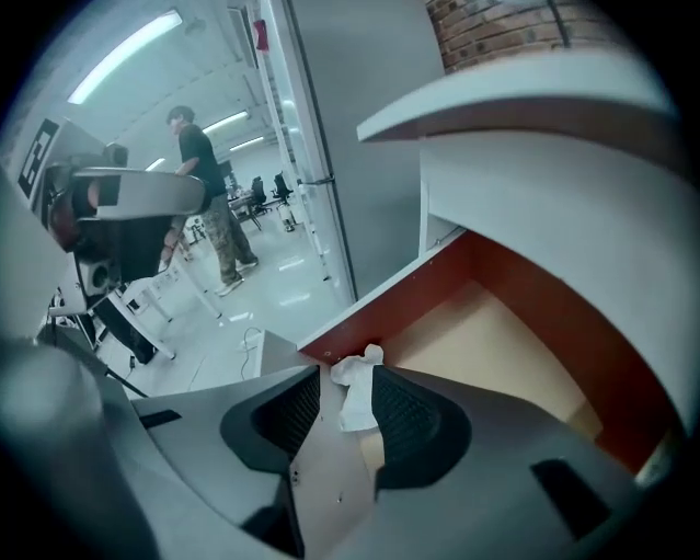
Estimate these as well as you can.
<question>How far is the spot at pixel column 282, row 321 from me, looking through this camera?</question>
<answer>approx. 100.8 cm</answer>
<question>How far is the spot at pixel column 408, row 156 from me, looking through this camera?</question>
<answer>approx. 45.8 cm</answer>
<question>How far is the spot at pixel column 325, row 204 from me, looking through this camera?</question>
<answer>approx. 47.2 cm</answer>
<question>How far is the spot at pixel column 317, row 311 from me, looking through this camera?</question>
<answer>approx. 103.5 cm</answer>
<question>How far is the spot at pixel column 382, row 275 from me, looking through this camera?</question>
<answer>approx. 70.5 cm</answer>
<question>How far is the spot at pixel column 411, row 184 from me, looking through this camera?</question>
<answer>approx. 51.8 cm</answer>
